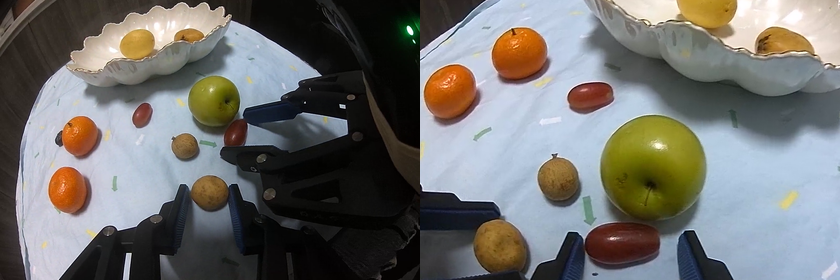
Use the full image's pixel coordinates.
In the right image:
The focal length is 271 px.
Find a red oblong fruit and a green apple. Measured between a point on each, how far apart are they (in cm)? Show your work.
Red oblong fruit: pixel (622, 243), depth ≈ 11.2 cm
Green apple: pixel (652, 167), depth ≈ 10.5 cm
Gap across the image ≈ 3.4 cm
Depth gap = 11.2 − 10.5 = 0.7 cm
Total distance = √(gap across the image² + depth gap²) = √(3.4² + 0.7²) = 3.5 cm
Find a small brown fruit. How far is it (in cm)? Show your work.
Position in the image: (558, 179)
Opposite edges: (542, 164), (574, 196)
Span in pixels = √((574 − 542)² + (196 − 164)²) = 45 px
Actual span ≈ 2.3 cm
Distance from the camera = focal length × actual span ÷ span in pixels = 271 × 2.3 ÷ 45 = 13.9 cm
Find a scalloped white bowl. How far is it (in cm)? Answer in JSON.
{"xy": [757, 71], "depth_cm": 13.0}
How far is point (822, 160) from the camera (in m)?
0.15
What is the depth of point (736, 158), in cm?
15.2
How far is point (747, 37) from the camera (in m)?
0.22
